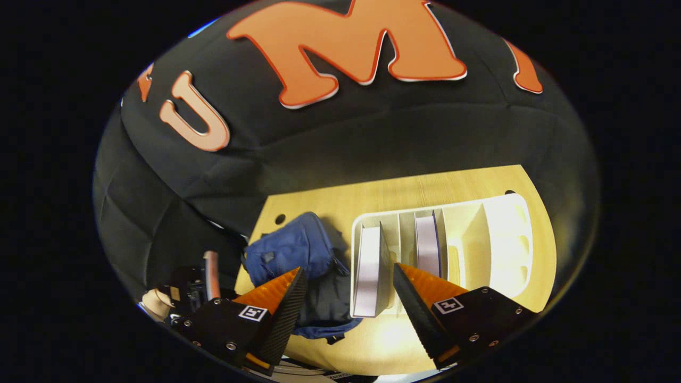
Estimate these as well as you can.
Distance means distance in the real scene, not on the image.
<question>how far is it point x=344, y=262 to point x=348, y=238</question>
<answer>About 0.128 metres.</answer>
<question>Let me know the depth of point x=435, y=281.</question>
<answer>About 0.096 metres.</answer>
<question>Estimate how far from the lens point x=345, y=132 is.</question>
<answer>About 0.414 metres.</answer>
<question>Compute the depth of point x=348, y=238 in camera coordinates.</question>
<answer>About 0.493 metres.</answer>
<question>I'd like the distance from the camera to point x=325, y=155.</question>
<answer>About 0.496 metres.</answer>
